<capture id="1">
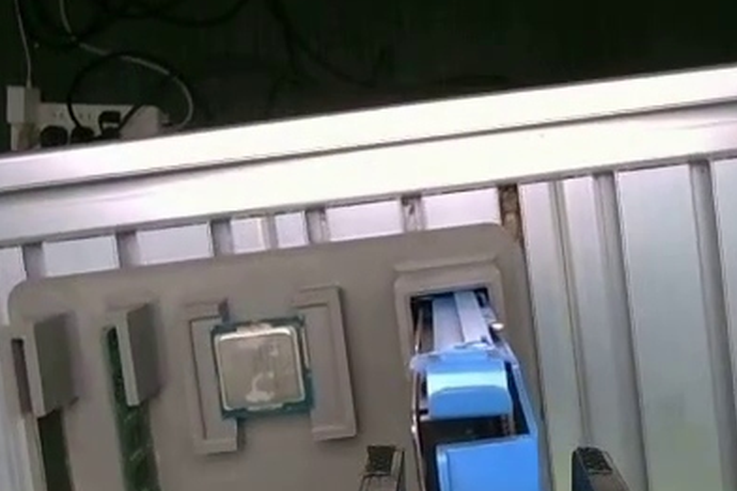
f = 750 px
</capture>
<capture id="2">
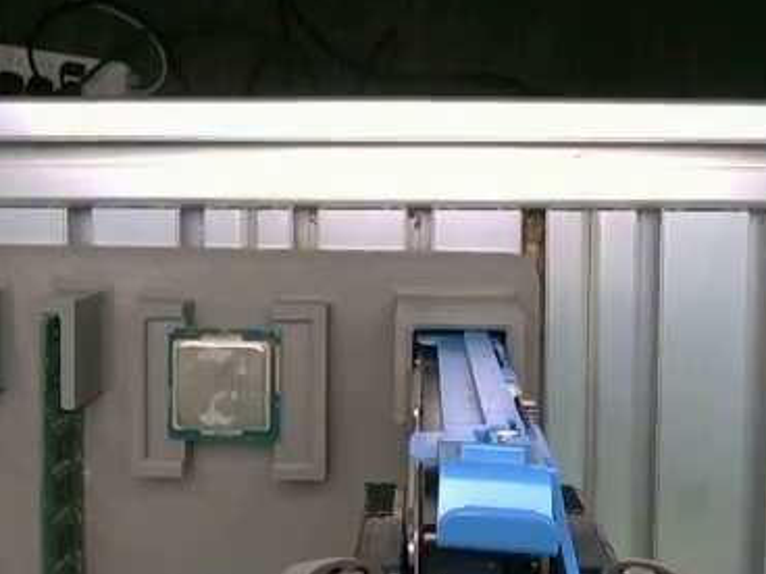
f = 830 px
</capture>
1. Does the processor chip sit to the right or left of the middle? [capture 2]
left
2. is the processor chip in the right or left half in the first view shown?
left
